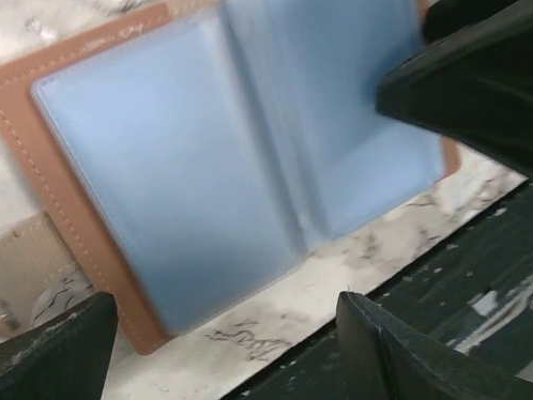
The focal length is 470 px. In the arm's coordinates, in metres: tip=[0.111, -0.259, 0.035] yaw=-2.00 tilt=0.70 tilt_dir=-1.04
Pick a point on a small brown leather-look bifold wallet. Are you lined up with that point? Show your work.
Small brown leather-look bifold wallet: pixel (210, 152)
Where the gripper would land if lowered vertically: (205, 280)
Error right in the image ≈ 0.002 m
Error up in the image ≈ 0.045 m
Image right, in the arm's axes = (cos(yaw), sin(yaw)) = (cos(-2.00), sin(-2.00)) = (-0.416, -0.909)
Image up, in the arm's axes = (-sin(yaw), cos(yaw)) = (0.909, -0.416)
Move = error right × image right + error up × image up = 0.002 × (-0.416, -0.909) + 0.045 × (0.909, -0.416) = (0.040, -0.021) m
New position = tip + move = (0.111, -0.259) + (0.040, -0.021) = (0.151, -0.280) m
Length of the move = √(0.040² + (-0.021)²) = 0.045 m
Lined up (within 0.02 m)? 0.045 ≥ 0.02, so no
